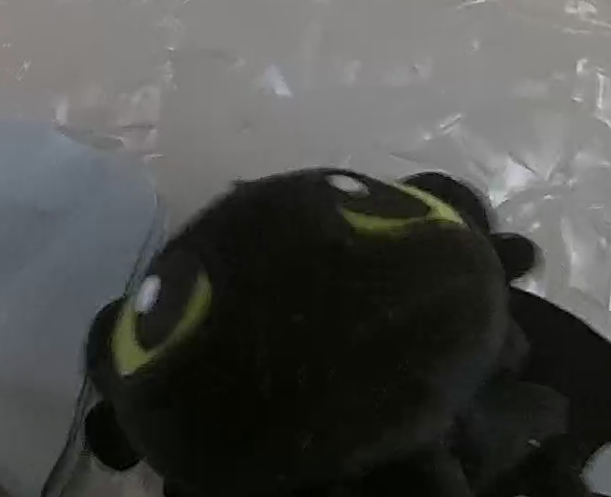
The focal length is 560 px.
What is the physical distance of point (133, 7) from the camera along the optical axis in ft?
0.39

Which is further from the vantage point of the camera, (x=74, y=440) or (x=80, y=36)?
(x=80, y=36)

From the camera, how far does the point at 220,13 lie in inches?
4.61

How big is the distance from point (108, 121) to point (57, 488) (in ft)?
0.24

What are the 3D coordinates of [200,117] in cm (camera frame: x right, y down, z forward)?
(-2.2, -2.7, 11.2)

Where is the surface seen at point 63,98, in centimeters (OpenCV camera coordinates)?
(-5.6, -3.4, 11.5)

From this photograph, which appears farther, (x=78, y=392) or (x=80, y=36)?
(x=80, y=36)

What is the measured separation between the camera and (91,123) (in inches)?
4.46

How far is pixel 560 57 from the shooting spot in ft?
0.37

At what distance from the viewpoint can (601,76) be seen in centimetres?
11.2

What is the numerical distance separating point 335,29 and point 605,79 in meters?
0.06

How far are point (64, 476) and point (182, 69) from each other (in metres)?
0.09

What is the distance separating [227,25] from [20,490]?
10.4 cm

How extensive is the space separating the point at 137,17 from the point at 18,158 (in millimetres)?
41

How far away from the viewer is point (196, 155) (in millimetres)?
110

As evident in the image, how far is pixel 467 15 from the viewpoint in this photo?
0.375 ft

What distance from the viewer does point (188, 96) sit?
0.11m

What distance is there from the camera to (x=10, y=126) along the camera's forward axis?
113 mm

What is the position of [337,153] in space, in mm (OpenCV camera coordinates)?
(6, -19, 109)

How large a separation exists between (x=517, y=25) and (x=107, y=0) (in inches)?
3.80
